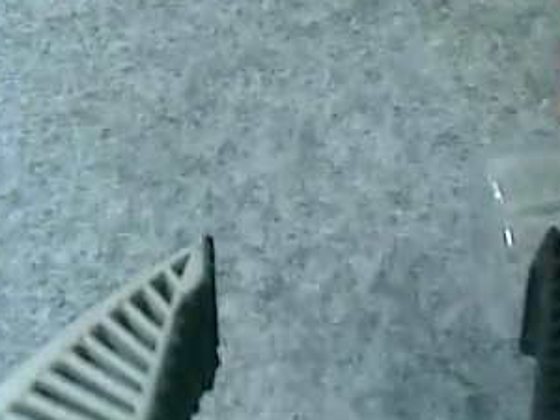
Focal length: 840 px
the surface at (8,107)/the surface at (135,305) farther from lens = the surface at (8,107)
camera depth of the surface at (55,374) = 100 millimeters
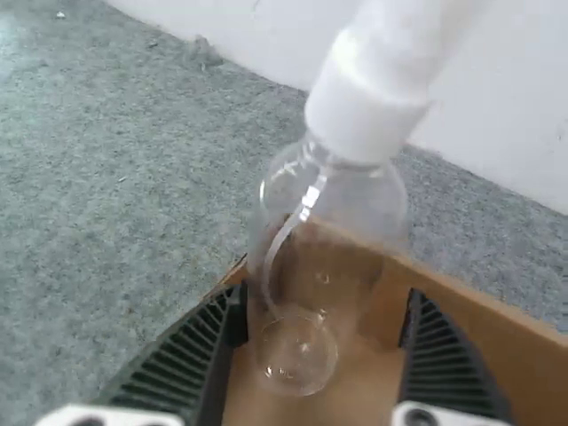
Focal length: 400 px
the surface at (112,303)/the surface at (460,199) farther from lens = the surface at (460,199)
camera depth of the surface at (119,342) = 172 millimeters
